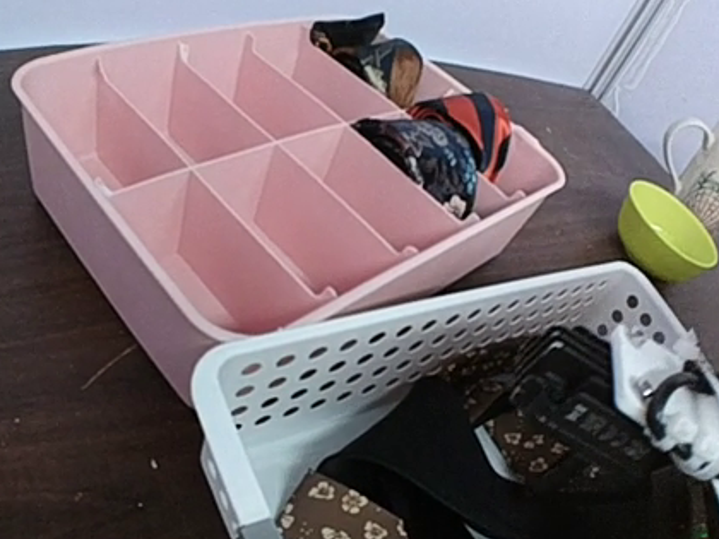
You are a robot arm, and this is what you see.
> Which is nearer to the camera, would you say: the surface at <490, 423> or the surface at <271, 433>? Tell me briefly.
The surface at <271, 433>.
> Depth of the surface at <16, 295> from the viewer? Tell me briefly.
28.1cm, roughly.
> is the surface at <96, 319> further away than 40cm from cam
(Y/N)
N.
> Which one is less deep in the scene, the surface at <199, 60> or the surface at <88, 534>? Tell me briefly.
Going with the surface at <88, 534>.
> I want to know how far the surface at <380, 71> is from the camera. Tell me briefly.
Estimated at 42.2cm.
